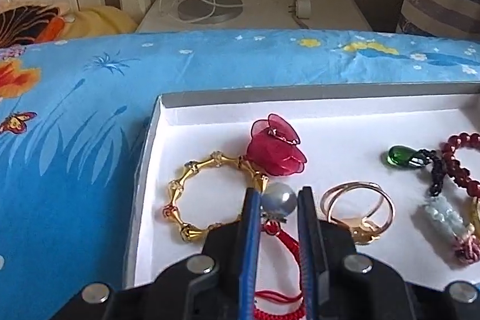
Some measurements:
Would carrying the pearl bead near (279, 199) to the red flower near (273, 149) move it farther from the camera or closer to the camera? farther
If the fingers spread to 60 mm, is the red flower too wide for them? no
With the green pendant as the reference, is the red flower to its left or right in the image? left
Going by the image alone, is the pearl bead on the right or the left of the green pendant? left
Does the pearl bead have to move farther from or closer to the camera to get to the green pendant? farther
